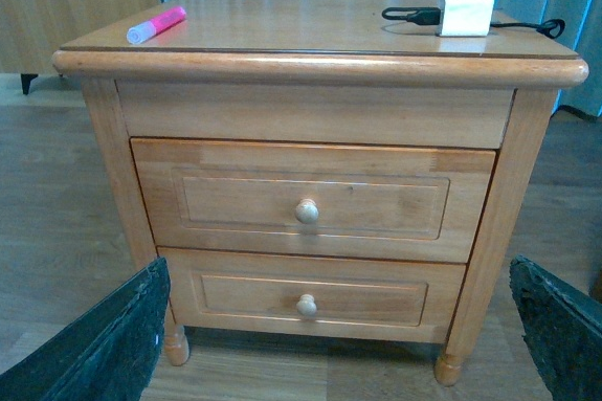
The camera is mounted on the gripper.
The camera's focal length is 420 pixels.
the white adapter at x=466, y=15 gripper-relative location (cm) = 15.3 right, 0.3 up, 35.0 forward
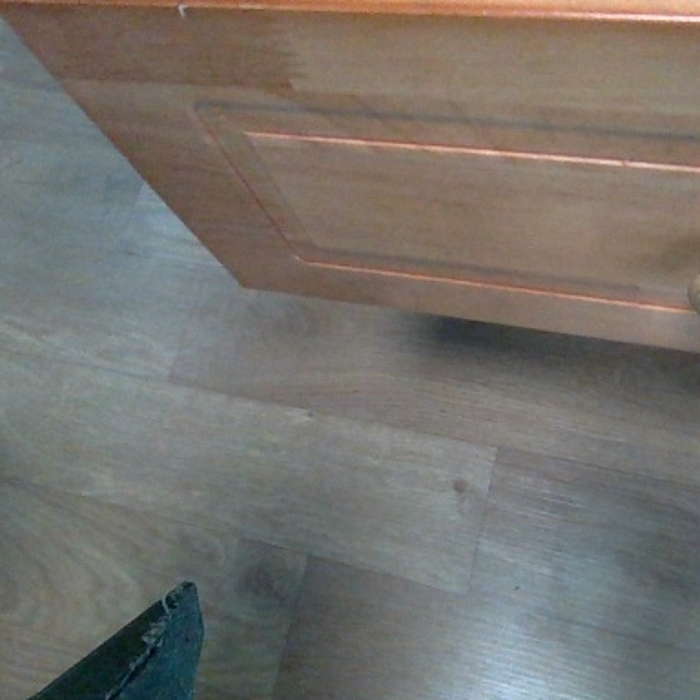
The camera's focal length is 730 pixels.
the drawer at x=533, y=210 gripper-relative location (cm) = 2.0 right, 2.5 up, 12.4 forward
